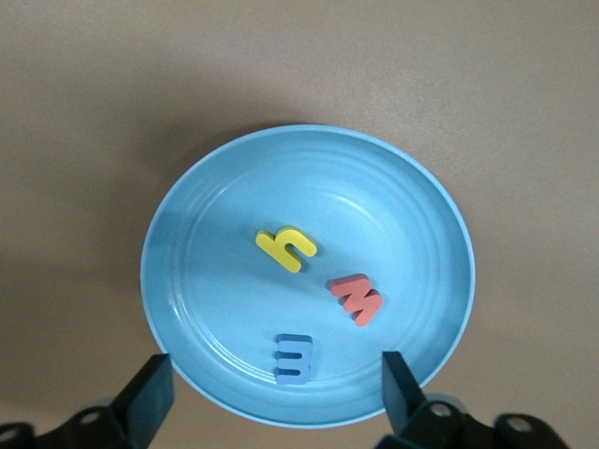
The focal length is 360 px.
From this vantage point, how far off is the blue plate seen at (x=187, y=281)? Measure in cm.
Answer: 22.9 centimeters
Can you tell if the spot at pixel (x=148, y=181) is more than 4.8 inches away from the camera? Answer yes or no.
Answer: Yes
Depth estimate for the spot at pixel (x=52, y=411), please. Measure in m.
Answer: 0.269 meters
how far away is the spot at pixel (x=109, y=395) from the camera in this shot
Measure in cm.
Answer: 26.5 centimeters
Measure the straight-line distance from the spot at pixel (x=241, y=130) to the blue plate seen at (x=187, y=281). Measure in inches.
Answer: 3.9 inches
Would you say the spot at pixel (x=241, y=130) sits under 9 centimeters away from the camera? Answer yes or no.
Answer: No
